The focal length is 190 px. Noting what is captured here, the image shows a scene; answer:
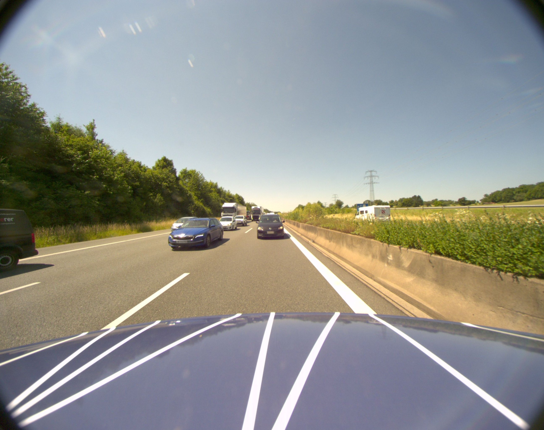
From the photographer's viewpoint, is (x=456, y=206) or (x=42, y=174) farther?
(x=456, y=206)

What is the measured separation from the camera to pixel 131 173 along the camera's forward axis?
28.5 meters

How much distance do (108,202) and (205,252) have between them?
1888 cm

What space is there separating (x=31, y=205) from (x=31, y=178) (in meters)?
2.50

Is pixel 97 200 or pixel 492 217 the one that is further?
pixel 492 217

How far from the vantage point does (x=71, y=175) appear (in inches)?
692

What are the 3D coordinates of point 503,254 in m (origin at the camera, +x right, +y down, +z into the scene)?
(2.89, 0.47, 2.40)

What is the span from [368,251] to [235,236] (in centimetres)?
1195

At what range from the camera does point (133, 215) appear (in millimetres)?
24589

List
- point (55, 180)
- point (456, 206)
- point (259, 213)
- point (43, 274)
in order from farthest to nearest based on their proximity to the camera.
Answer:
point (259, 213)
point (456, 206)
point (55, 180)
point (43, 274)

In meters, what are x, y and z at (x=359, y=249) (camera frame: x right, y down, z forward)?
(2.43, 0.92, 5.38)

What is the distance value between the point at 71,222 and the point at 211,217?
35103mm

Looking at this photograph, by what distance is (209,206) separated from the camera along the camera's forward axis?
5618cm

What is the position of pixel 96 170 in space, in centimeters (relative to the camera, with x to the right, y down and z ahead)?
(-2013, -529, 2174)

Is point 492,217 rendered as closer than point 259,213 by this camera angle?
Yes

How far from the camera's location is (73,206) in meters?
16.0

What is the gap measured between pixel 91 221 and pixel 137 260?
16.6 m

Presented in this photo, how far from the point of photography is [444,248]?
9.92 feet

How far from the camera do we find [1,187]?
11491 millimetres

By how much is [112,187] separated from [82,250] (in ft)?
43.3

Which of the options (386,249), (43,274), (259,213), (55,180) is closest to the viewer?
(386,249)

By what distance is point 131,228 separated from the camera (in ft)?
62.2

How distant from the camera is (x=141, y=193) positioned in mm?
29305
